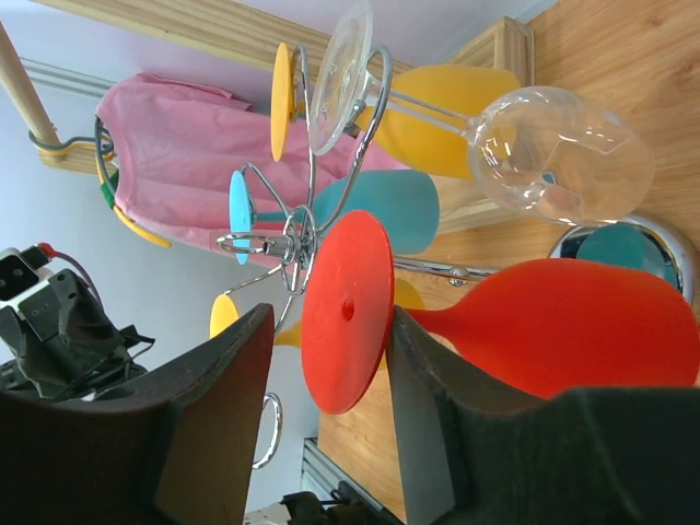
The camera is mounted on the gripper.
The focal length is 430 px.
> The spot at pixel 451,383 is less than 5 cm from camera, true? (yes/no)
no
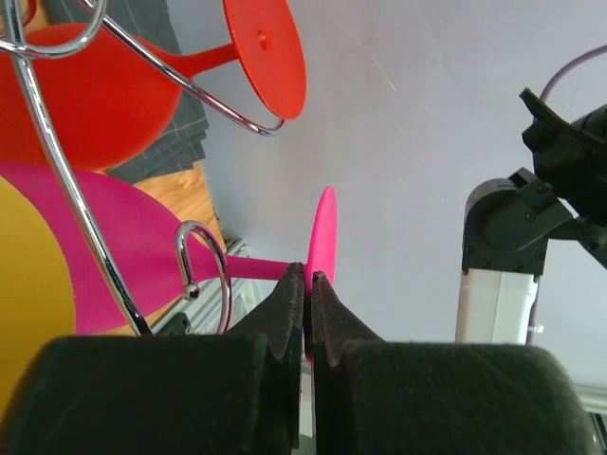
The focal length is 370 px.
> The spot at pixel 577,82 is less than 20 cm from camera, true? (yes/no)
no
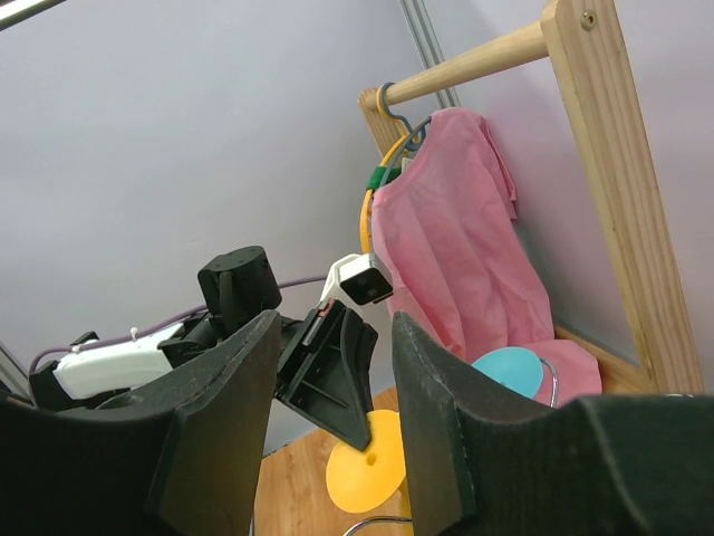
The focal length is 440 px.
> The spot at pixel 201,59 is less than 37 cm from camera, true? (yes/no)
no
